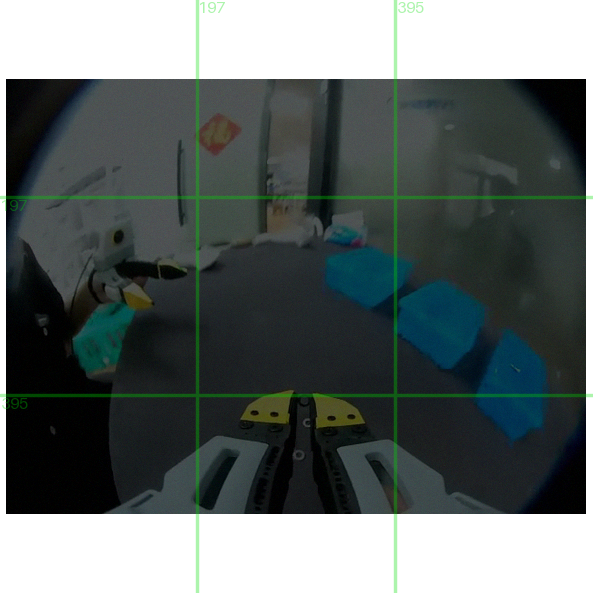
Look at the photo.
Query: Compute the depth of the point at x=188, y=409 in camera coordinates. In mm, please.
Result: 147 mm
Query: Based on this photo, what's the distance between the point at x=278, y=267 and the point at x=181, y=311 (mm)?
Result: 232 mm
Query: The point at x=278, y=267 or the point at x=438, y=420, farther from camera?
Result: the point at x=278, y=267
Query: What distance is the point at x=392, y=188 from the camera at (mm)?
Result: 473 mm
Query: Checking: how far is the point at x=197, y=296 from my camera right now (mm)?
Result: 320 mm
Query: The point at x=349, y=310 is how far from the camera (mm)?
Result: 305 mm
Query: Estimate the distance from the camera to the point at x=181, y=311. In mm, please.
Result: 279 mm
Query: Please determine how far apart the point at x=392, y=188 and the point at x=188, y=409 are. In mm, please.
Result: 688 mm
